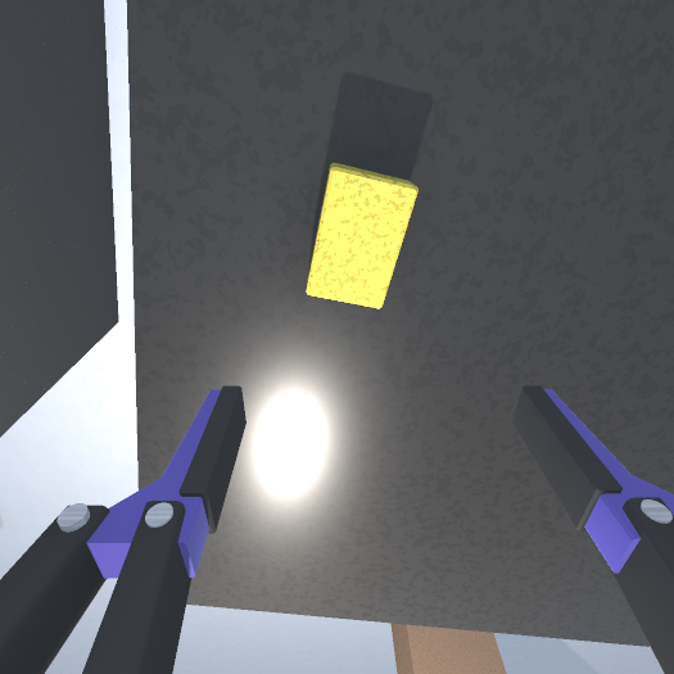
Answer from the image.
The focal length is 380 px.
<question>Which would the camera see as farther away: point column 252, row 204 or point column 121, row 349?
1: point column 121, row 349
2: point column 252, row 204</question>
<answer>1</answer>
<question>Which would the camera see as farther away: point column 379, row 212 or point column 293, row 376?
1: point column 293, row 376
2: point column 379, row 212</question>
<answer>1</answer>
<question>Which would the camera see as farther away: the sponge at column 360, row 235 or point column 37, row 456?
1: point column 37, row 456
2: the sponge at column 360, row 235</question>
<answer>1</answer>
